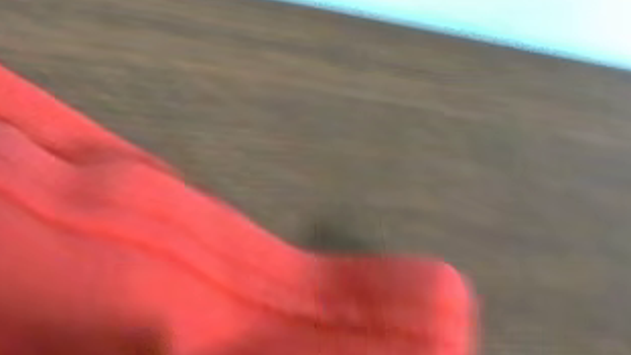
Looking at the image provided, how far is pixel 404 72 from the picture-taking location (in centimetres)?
16.5

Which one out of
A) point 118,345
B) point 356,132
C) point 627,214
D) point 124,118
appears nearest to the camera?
point 118,345

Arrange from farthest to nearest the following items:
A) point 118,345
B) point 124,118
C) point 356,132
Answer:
point 356,132
point 124,118
point 118,345

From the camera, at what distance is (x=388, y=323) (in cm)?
12.4

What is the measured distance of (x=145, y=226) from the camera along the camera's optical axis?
0.366 ft

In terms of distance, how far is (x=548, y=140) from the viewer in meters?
0.178

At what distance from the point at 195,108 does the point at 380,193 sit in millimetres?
43

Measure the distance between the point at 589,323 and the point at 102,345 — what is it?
10.7cm

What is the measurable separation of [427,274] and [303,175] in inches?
1.24

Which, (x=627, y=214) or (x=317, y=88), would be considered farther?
(x=627, y=214)

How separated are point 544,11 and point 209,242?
111mm

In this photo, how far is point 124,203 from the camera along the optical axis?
0.111 m

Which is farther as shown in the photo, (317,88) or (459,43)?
(459,43)

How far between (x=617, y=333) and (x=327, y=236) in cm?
7.1

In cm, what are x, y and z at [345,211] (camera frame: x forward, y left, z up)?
(14.0, -0.6, -0.7)

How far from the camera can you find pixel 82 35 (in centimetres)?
12.8

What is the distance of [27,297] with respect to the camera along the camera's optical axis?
0.324 ft

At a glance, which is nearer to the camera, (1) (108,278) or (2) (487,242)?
(1) (108,278)

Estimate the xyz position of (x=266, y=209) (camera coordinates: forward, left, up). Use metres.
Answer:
(0.131, 0.010, -0.006)

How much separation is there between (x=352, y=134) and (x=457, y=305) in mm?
43

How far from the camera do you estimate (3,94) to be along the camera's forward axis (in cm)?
11.2

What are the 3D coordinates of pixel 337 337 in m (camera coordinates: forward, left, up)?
(0.121, -0.003, -0.029)

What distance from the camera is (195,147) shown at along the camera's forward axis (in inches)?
5.11
